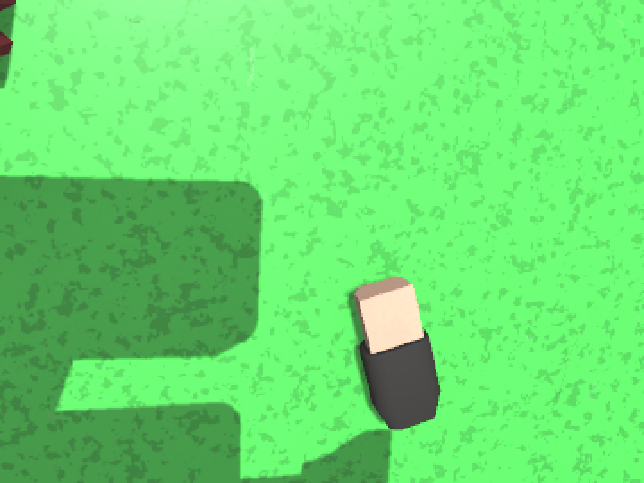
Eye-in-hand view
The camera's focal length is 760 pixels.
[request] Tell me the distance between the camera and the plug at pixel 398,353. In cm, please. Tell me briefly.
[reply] I'd say 17.6 centimeters.
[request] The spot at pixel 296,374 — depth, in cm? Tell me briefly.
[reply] About 18.4 centimeters.
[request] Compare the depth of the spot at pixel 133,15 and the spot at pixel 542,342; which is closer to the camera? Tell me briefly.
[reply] The spot at pixel 133,15 is closest.
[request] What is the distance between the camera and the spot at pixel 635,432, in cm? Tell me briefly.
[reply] Roughly 21.2 centimeters.
